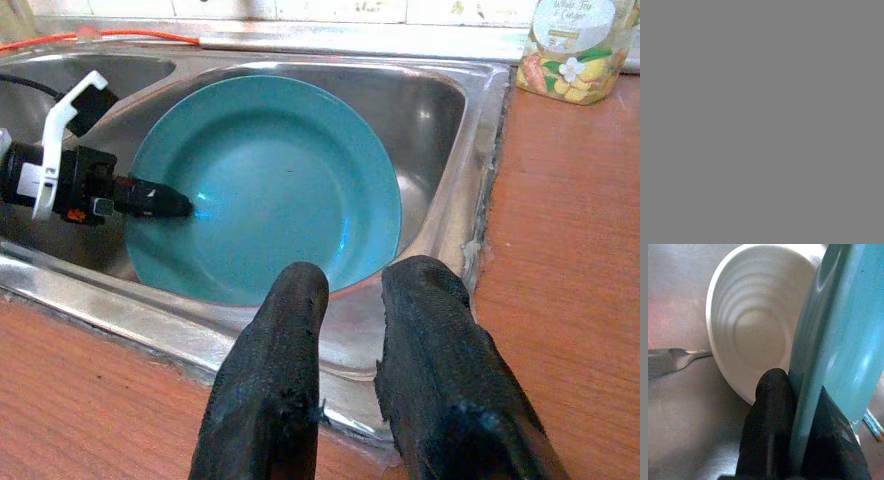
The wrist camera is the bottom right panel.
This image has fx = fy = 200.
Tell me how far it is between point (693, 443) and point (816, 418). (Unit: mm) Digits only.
131

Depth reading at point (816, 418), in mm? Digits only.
60

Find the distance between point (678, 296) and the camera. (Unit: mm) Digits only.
192

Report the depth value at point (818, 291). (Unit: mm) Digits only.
69

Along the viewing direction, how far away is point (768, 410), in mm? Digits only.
62

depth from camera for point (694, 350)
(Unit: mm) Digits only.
182

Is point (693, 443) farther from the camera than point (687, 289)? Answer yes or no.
no

